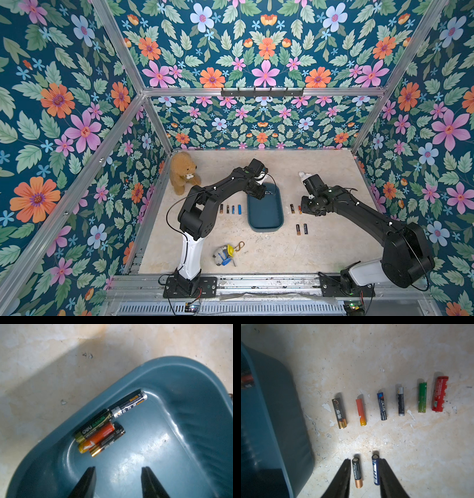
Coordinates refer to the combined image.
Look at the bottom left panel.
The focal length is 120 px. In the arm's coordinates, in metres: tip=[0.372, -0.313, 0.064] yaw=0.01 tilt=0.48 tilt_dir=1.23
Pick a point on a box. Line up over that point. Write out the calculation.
Box: pixel (195, 446)
Spot straight below the gripper: (115, 451)
Gap right in the picture ~ 0.103 m
Gap up in the picture ~ 0.000 m
Picture right, in the arm's axes = (cos(yaw), sin(yaw)) = (cos(0.01), sin(0.01)) = (1.000, 0.010)
Picture up, in the arm's axes = (-sin(yaw), cos(yaw)) = (-0.010, 1.000)
Move = gap right * picture right + gap up * picture up = 0.103 * (1.000, 0.010) + 0.000 * (-0.010, 1.000) = (0.103, 0.001) m
Target = tip + move = (0.372, -0.313) + (0.103, 0.001) = (0.475, -0.312) m
Length of the move = sqrt(0.103**2 + 0.001**2) = 0.103 m
Already lined up (within 0.02 m)? 0.103 >= 0.02, so no
